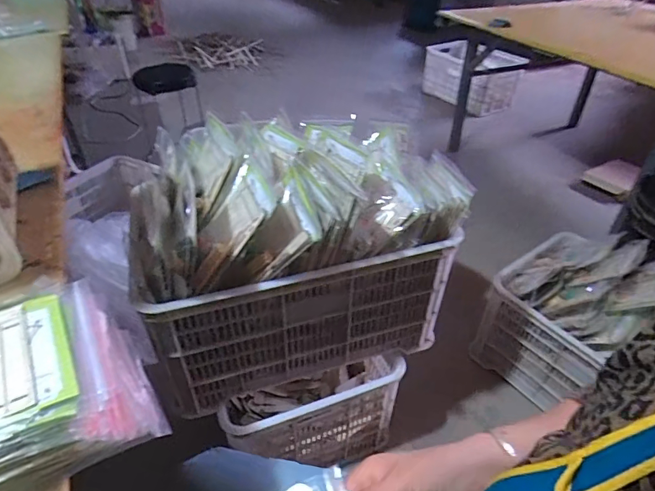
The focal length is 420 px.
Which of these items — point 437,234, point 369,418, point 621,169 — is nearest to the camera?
point 437,234

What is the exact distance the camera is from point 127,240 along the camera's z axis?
68.4 centimetres

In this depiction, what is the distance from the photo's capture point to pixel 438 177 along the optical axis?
2.638 ft

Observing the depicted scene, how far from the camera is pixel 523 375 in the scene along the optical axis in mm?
1205

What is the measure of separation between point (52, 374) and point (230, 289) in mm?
345

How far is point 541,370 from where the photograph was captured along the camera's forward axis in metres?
1.147

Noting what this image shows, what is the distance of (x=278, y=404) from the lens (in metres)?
1.114

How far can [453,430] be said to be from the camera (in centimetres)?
118.9

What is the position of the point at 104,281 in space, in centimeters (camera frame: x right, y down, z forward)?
(-63.0, 10.2, 118.4)

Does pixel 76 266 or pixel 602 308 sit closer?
pixel 602 308

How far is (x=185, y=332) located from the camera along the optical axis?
700mm

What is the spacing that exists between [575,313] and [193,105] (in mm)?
2024

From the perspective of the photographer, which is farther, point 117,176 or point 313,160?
point 117,176

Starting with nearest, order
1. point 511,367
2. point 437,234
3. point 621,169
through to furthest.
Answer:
point 437,234 < point 511,367 < point 621,169

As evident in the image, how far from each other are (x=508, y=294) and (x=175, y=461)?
89.5 cm

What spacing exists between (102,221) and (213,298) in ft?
2.465

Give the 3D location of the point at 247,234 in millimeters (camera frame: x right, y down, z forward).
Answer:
(-121, -17, 631)

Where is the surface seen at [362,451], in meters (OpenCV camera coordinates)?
(0.087, 0.521, 1.063)

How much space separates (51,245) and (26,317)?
23.6 centimetres

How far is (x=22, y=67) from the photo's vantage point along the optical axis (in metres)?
1.464

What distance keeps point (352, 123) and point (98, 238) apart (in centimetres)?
81.8

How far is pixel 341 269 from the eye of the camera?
0.727 metres

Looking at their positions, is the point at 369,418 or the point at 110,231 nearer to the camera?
the point at 369,418
